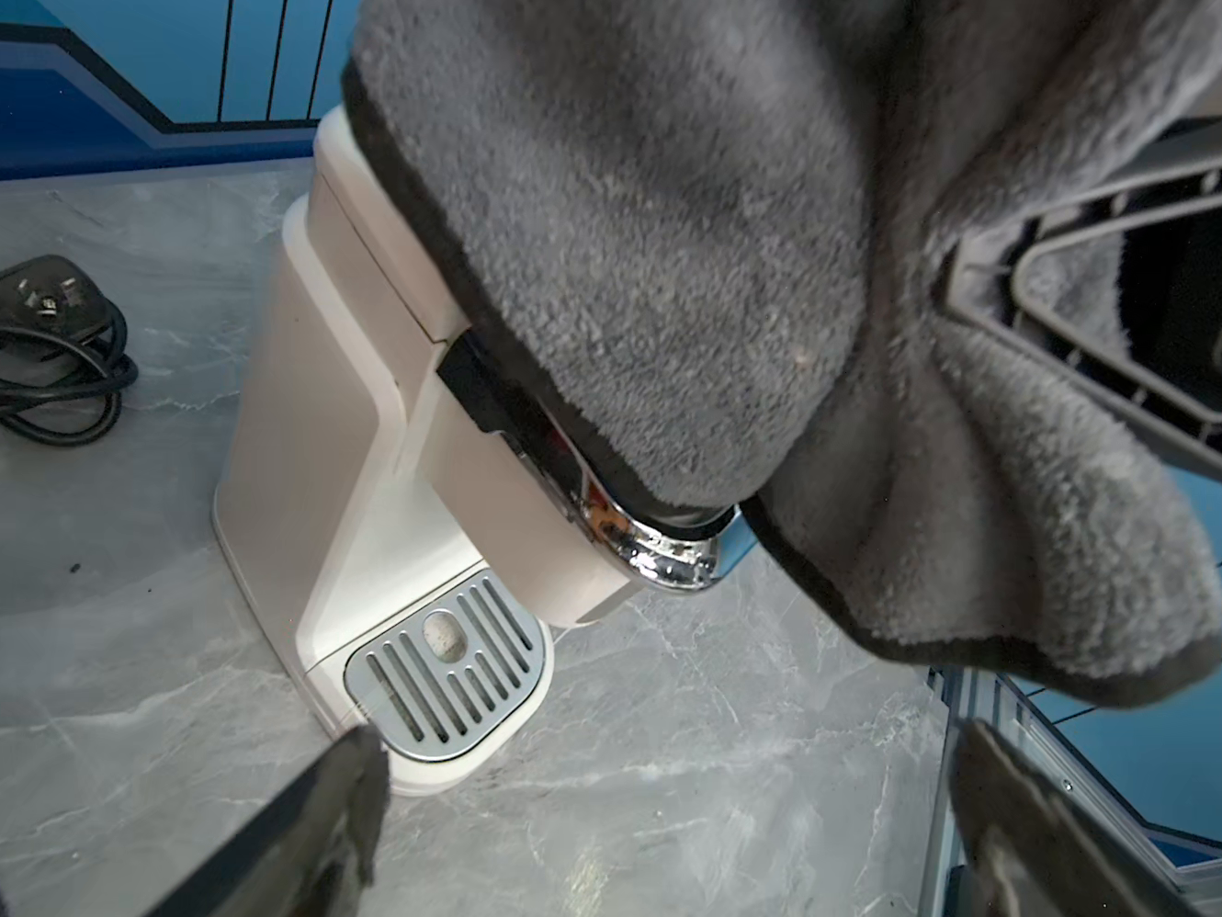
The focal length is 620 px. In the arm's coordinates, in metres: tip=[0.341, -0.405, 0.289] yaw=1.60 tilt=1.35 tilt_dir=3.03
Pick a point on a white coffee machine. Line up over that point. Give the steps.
White coffee machine: pixel (325, 436)
Where the gripper would land: below the picture
Error right in the picture: about -0.076 m
Error up in the picture: about 0.126 m
Picture right, in the arm's axes = (cos(yaw), sin(yaw)) = (cos(1.60), sin(1.60)) = (-0.029, 1.000)
Picture up, in the arm's axes = (-sin(yaw), cos(yaw)) = (-1.000, -0.029)
Move = error right * picture right + error up * picture up = -0.076 * (-0.029, 1.000) + 0.126 * (-1.000, -0.029) = (-0.124, -0.080) m
Target = tip + move = (0.341, -0.405) + (-0.124, -0.080) = (0.217, -0.485) m
Length of the move = sqrt((-0.124)^2 + (-0.080)^2) = 0.148 m
Lined up to begin with (within 0.02 m)? 0.148 >= 0.02, so no
